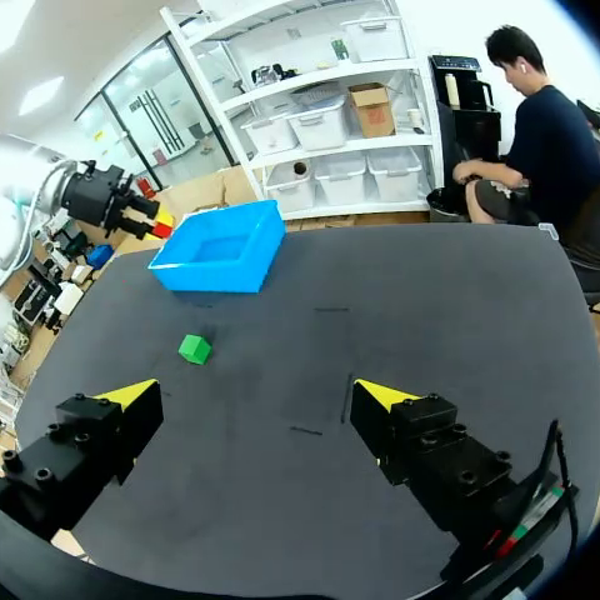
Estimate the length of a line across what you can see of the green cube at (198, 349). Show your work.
Physical size ≈ 4.5 cm
Opposite edges: (181, 341), (209, 355)
Size in the image = √((209 - 181)² + (355 - 341)²) = 31 px
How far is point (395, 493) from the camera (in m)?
0.168
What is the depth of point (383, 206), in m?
1.360
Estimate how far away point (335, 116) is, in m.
1.031
